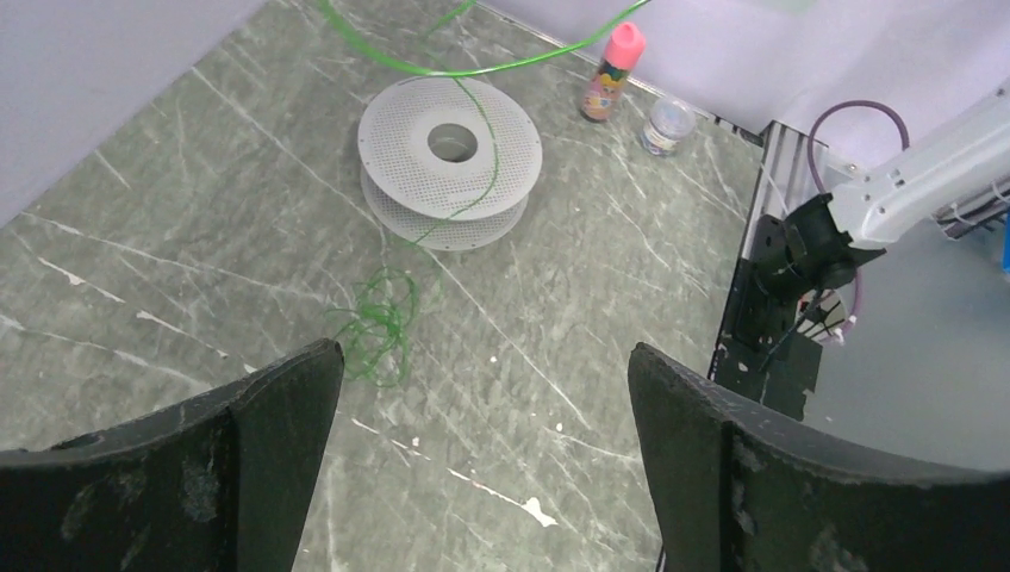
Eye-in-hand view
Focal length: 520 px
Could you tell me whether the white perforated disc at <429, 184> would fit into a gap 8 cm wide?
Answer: No.
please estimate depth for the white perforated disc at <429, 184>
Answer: About 52.9 cm.
